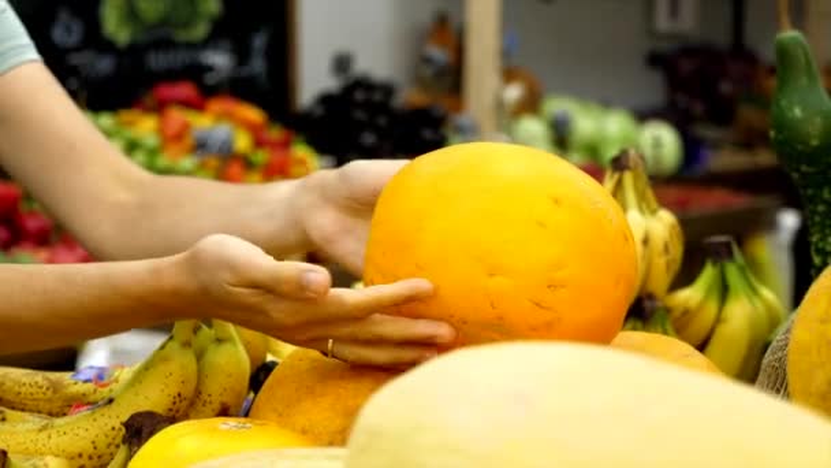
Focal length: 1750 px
Q1. Determine whether the yellow melon at (x=505, y=244) is narrower than 34 centimeters. (Y/N)
A1. Y

Q2. Guess how far the banana bunch at (x=647, y=225) is from the lens. A rough figure will do.
A2. It's roughly 179 centimeters from the lens.

Q3. depth of the cantaloupe at (x=317, y=396)
A rough figure will do.
A3. Looks like 119 centimeters.

